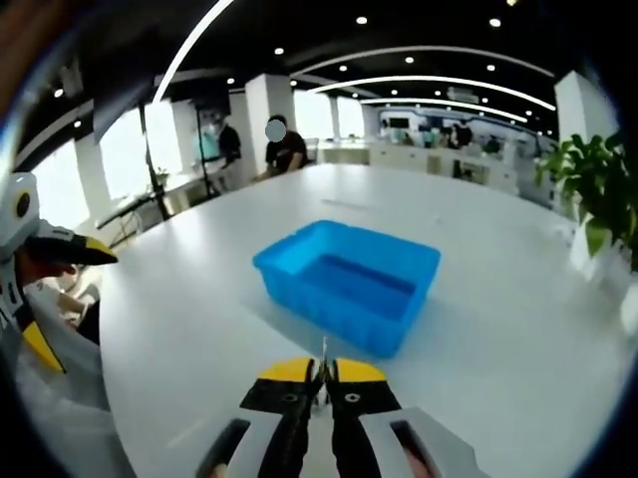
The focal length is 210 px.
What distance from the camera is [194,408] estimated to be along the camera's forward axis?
0.119m

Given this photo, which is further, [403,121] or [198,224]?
[403,121]

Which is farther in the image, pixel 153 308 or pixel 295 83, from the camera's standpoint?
pixel 295 83

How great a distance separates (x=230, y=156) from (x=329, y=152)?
1578mm

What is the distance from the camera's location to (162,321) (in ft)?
0.679

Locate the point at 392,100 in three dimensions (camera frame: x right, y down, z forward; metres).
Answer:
(1.938, -4.262, 4.386)

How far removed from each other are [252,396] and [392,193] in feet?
1.933

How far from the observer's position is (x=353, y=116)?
494.7cm

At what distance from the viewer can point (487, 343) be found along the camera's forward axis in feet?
0.486

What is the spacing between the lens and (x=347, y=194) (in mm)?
566

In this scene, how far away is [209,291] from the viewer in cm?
25.6

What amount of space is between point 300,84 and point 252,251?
17.640ft

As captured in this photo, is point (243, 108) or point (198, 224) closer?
point (198, 224)

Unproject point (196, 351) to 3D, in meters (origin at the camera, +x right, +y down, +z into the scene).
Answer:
(-0.129, 0.099, 0.174)

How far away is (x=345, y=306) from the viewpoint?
15.7cm

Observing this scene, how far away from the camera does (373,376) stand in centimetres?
8.0

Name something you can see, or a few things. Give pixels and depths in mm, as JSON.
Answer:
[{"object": "blue rectangular plastic container", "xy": [349, 279], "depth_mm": 255}]

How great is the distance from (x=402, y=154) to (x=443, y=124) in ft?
10.998
